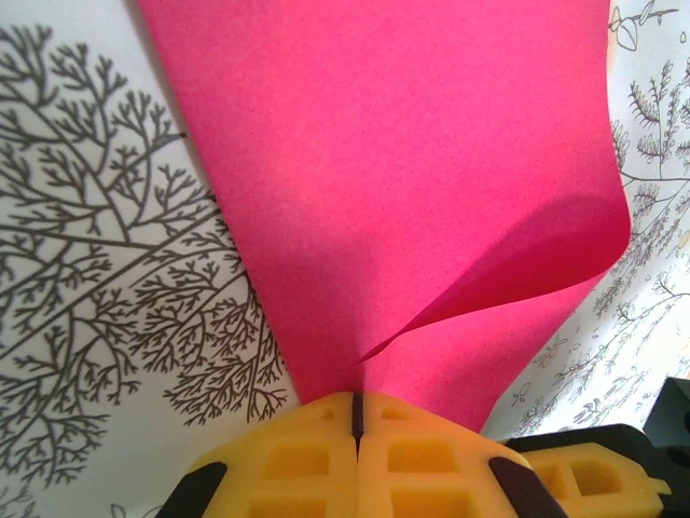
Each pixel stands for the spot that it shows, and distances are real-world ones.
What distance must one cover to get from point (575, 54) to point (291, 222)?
76 millimetres

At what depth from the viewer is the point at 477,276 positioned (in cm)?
10.2

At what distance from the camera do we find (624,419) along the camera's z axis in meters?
0.25

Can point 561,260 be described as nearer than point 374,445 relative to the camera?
No

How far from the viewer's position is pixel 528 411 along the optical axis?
0.16 m

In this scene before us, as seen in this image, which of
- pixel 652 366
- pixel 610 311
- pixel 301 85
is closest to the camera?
pixel 301 85

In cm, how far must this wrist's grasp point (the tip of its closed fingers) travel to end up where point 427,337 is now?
2.4

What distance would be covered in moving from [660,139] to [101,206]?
0.16 meters

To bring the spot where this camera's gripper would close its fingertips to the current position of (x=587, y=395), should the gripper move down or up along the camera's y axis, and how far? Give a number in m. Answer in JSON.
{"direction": "down", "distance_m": 0.028}

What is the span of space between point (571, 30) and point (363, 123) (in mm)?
56

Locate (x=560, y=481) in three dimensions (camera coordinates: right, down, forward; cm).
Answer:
(5.6, 5.9, 11.0)

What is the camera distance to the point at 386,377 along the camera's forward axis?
9.7cm

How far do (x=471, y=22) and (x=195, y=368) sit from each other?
0.08m

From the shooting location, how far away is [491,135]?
8.7 cm

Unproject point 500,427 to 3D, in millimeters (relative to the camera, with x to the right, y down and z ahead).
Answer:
(54, 60, 149)

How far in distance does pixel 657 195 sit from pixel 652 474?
9.5 centimetres

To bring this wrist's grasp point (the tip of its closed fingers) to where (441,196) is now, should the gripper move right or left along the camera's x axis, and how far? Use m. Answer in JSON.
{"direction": "right", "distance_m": 0.017}

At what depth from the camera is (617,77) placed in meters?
0.10

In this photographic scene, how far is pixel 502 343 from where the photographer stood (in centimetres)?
12.2

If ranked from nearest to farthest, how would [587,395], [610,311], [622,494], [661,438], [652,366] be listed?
[622,494] → [661,438] → [610,311] → [587,395] → [652,366]

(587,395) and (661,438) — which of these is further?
(587,395)

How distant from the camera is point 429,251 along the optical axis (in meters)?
0.09

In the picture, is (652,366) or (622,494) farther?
(652,366)

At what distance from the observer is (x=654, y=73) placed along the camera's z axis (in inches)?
4.54

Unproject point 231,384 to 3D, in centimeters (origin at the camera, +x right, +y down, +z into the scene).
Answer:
(-2.1, 2.2, 7.4)

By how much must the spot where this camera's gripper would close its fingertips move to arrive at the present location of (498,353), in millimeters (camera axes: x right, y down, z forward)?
(42, -7, 29)
